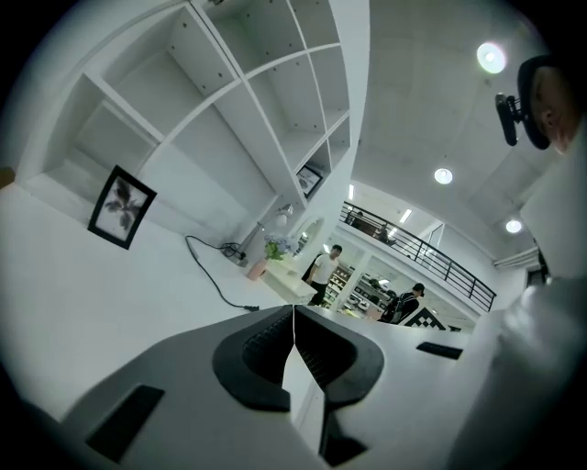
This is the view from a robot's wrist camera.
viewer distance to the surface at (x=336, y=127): 0.6 metres
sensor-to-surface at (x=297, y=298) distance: 1.1 metres
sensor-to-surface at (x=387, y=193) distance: 4.3 metres
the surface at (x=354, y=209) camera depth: 4.8 metres
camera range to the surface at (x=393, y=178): 4.0 metres
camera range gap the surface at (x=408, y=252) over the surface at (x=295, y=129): 2.8 metres
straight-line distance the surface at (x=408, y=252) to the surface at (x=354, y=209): 2.3 metres
